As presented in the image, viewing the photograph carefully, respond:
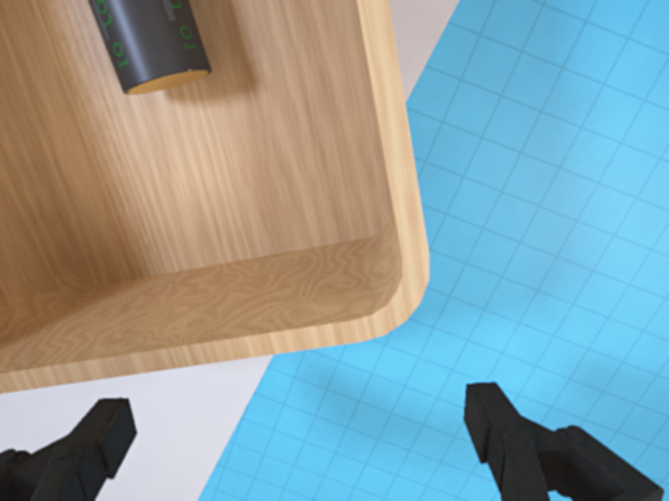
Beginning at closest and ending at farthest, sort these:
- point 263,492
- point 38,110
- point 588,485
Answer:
point 588,485
point 38,110
point 263,492

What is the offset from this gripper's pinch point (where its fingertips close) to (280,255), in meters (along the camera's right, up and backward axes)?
(-0.012, 0.050, -0.051)

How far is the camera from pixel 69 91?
194 mm

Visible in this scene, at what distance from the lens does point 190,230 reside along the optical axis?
0.208m

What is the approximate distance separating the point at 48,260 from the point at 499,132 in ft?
0.660

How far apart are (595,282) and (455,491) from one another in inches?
5.07

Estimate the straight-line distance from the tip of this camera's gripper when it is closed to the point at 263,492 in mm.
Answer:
132

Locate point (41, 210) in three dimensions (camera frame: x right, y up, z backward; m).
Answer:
(-0.131, 0.018, -0.209)

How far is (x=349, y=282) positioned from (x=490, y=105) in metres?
0.093

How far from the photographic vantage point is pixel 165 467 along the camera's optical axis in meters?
0.255

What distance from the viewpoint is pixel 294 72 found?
18.4 cm

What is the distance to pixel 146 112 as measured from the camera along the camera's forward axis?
194 mm

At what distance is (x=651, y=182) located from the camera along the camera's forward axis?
0.618ft

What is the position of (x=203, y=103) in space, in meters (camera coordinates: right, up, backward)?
(-0.053, 0.060, -0.191)

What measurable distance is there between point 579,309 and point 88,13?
23.8cm

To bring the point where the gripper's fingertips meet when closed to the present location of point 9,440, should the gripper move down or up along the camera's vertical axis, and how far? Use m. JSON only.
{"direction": "down", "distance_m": 0.053}

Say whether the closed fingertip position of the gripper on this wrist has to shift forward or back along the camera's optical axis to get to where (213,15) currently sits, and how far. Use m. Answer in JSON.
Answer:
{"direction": "forward", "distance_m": 0.026}

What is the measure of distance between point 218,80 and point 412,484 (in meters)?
0.217

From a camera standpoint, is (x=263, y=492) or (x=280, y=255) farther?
(x=263, y=492)

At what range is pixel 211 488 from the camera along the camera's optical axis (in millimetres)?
257

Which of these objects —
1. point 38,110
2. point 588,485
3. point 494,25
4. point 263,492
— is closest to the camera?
point 588,485

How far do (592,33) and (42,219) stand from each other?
0.238m

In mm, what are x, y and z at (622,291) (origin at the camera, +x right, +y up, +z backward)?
(125, -18, -203)

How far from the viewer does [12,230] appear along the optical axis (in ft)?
0.629

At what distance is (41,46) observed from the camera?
0.621ft

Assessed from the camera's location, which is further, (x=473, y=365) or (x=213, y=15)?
(x=473, y=365)

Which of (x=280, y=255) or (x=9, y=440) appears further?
(x=9, y=440)
